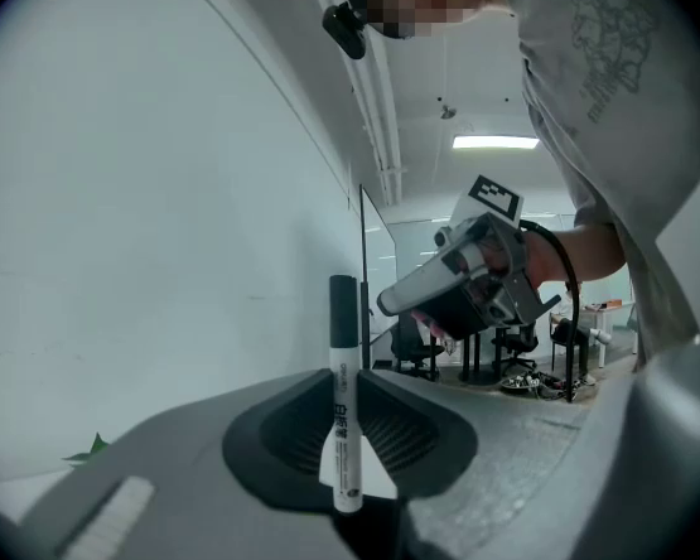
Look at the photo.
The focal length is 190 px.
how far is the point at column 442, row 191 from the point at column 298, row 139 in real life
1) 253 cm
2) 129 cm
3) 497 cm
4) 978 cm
1)
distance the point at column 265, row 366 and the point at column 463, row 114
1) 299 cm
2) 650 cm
1)
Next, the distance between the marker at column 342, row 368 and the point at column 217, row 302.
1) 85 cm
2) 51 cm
2)
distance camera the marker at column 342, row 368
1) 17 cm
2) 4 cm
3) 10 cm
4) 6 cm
3)
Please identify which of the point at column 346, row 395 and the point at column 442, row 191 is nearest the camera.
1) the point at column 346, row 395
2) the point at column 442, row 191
1)
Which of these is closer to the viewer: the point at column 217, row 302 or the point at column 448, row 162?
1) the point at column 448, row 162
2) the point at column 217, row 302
2)
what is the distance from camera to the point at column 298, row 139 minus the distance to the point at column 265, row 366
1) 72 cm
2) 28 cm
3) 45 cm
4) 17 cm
3)
